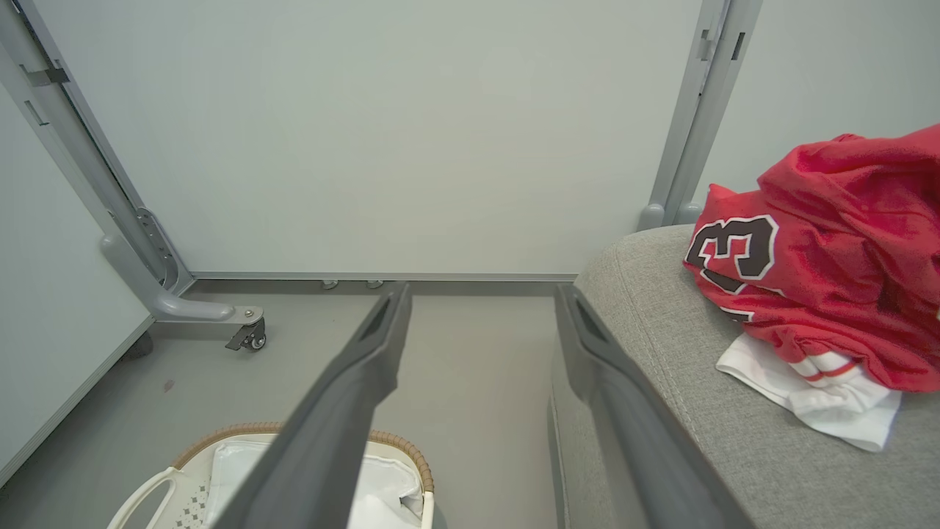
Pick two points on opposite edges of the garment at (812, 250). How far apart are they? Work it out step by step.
True size ≈ 13.8 cm
Endpoints: (812, 144), (812, 383)
Size in pixels = 383 - 144 = 239 px
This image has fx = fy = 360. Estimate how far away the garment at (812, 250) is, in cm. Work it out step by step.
Depth = focal length × true size / size in pixels = 360 × 13.8 / 239 = 20.8 cm
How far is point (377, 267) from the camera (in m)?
0.752
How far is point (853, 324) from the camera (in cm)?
18.7
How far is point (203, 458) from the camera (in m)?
0.399
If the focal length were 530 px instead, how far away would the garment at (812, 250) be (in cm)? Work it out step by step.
Depth = focal length × true size / size in pixels = 530 × 13.8 / 239 = 30.6 cm
